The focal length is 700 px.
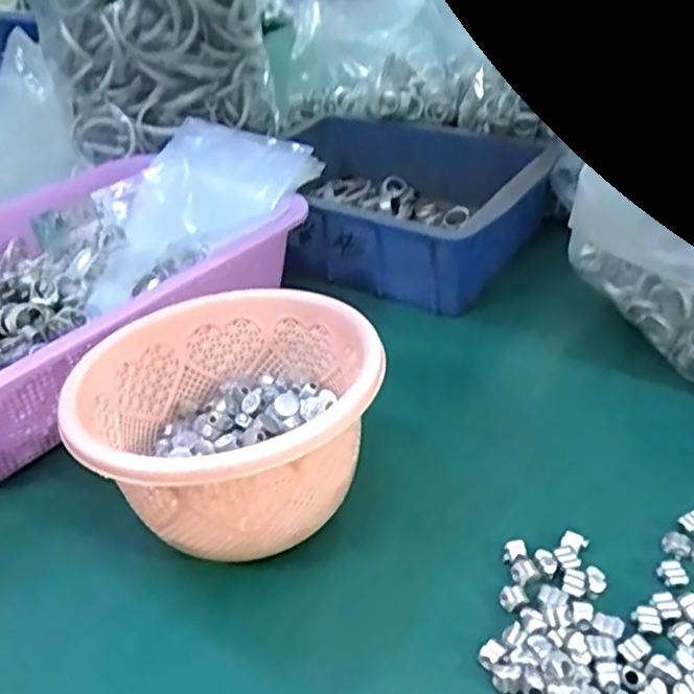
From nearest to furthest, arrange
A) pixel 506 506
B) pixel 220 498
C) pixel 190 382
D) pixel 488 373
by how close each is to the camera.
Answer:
pixel 220 498
pixel 506 506
pixel 190 382
pixel 488 373

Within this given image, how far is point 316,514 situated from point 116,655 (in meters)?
0.109

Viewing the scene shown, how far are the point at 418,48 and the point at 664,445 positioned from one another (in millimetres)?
449

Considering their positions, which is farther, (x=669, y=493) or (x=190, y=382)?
(x=190, y=382)

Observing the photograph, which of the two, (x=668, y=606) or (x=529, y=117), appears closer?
(x=668, y=606)

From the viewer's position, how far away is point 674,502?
13.93 inches

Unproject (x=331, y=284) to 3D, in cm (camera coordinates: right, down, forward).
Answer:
(-1.2, -5.0, 56.3)

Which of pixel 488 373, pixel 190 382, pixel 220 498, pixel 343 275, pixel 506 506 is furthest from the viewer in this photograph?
pixel 343 275

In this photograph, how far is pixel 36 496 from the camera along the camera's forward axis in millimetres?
400

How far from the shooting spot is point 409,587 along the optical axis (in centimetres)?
32.8

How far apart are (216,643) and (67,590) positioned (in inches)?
3.29

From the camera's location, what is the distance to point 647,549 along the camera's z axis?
13.00 inches

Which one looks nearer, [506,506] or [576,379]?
[506,506]

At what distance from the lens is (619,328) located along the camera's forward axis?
47.3 centimetres

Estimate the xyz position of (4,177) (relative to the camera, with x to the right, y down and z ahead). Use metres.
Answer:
(-0.326, -0.162, 0.666)

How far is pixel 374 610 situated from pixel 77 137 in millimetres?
524

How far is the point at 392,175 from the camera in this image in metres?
0.639

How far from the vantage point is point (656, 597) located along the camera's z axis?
0.306 metres

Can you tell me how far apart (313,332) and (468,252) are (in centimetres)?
14.8

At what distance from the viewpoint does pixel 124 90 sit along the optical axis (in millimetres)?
626

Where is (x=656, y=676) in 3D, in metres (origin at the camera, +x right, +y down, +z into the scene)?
(0.122, 0.130, 0.276)

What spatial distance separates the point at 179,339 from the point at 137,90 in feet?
1.115

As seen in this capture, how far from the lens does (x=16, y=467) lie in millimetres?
408
